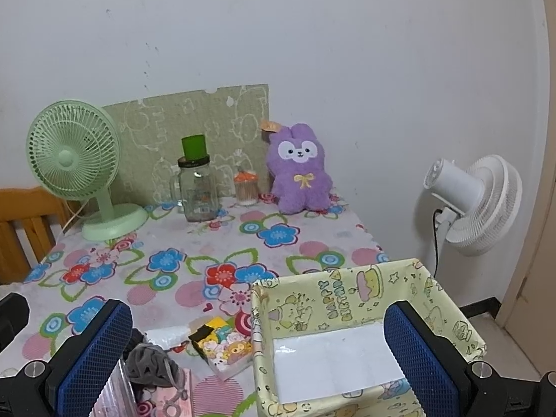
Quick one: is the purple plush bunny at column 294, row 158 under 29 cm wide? Yes.
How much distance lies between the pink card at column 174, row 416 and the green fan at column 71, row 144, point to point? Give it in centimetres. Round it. 50
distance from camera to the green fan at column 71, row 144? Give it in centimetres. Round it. 50
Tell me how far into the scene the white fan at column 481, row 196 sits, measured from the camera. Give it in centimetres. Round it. 63
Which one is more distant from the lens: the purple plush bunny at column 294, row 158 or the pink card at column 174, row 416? purple plush bunny
